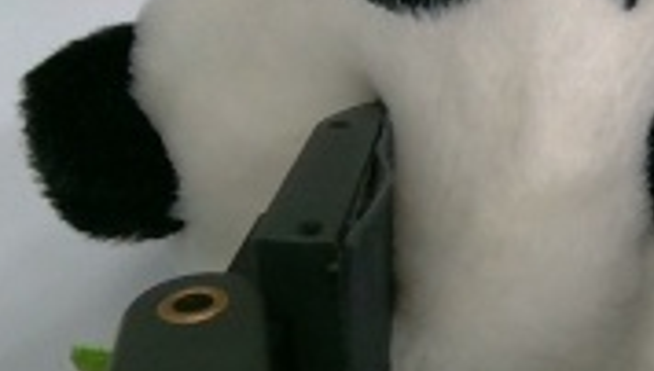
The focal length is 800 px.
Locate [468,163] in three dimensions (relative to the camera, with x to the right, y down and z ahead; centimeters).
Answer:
(2.0, -0.3, 11.1)

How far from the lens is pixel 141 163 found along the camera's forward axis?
146mm

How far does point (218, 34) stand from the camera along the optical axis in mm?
133

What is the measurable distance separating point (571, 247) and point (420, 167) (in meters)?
0.02

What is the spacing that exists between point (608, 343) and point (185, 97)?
0.255ft

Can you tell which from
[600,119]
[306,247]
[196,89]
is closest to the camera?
[306,247]

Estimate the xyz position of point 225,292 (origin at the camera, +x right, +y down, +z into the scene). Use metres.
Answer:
(-0.008, 0.009, 0.074)

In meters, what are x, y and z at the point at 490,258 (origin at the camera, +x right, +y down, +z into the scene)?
(0.023, 0.010, 0.110)

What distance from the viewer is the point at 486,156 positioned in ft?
0.36

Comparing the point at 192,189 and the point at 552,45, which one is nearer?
the point at 552,45

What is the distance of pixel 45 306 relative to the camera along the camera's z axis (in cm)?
16.8

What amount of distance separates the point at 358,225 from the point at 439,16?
4.7 centimetres

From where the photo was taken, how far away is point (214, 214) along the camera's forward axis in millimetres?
136

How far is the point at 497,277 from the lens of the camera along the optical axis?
0.362 ft

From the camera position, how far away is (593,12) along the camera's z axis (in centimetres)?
10.5

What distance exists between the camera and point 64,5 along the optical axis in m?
0.21

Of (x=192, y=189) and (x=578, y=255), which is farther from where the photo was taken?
(x=192, y=189)

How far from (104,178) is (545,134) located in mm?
78

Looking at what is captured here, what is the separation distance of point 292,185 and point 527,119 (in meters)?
0.04

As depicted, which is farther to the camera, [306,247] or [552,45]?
[552,45]

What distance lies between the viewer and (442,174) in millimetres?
112

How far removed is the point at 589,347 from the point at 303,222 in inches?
2.18

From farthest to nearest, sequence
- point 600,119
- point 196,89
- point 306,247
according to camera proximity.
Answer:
1. point 196,89
2. point 600,119
3. point 306,247
